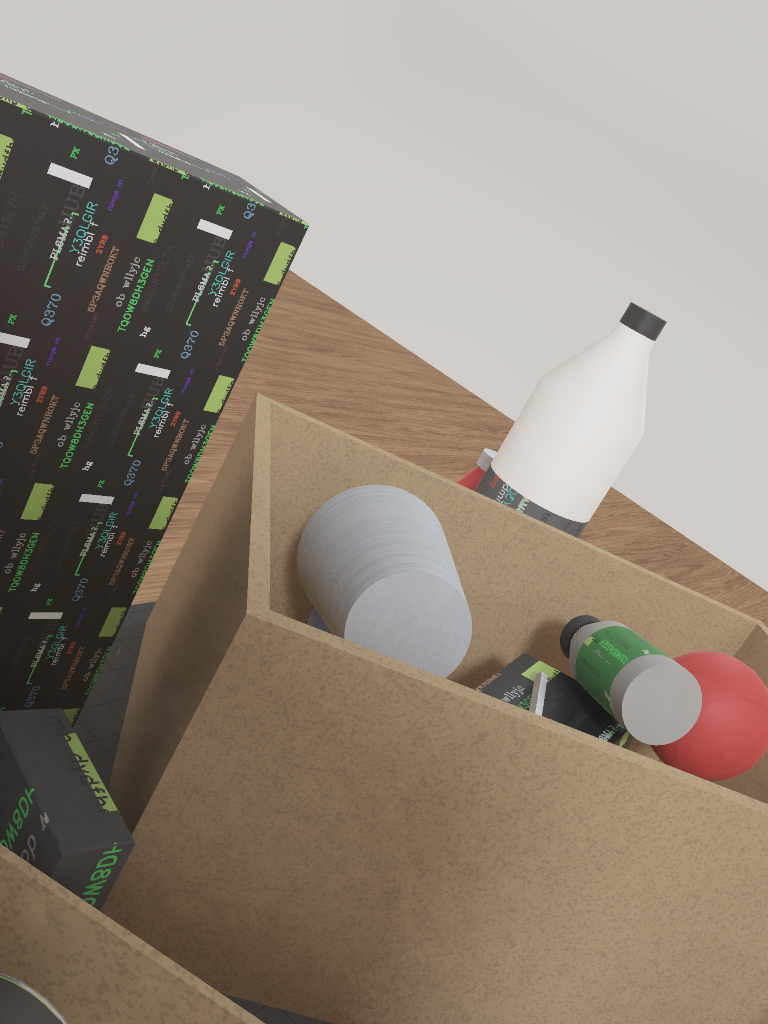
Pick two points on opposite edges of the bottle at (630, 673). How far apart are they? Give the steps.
True size ≈ 4.1 cm
Edge pixels: (601, 705), (655, 647)
Apparent size = √((655 − 601)² + (705 − 647)²) = 79 px
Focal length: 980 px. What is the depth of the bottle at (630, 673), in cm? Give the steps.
Distance from the camera = focal length × true size / apparent size = 980 × 4.1 / 79 = 50.9 cm
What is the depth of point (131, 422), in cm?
38.5
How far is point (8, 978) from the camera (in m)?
0.293
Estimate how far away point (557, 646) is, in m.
0.659
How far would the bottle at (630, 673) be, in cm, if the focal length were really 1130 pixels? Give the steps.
Distance from the camera = focal length × true size / apparent size = 1130 × 4.1 / 79 = 58.6 cm
